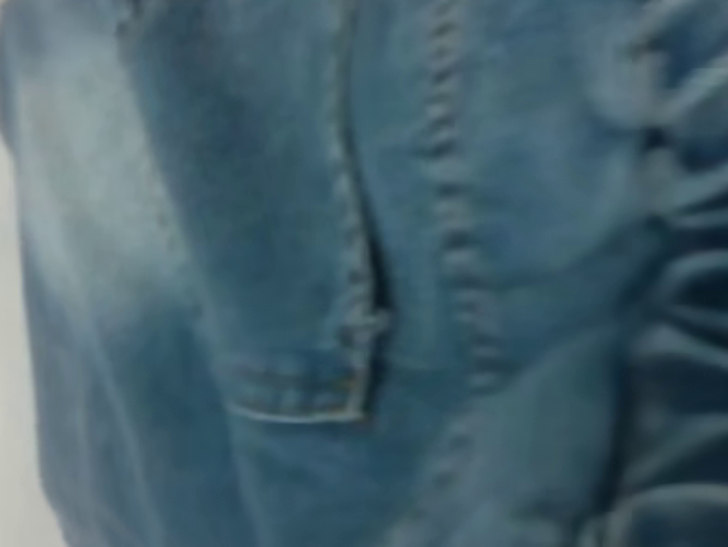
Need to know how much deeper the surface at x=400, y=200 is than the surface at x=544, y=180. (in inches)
1.9 in
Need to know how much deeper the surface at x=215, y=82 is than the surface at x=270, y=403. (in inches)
1.7 in
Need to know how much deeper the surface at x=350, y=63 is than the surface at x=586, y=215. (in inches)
3.1 in
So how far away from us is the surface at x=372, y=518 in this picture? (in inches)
8.2 in
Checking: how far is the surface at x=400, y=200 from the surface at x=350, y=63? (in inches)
1.4 in
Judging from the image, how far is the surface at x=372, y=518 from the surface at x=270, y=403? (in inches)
1.8 in
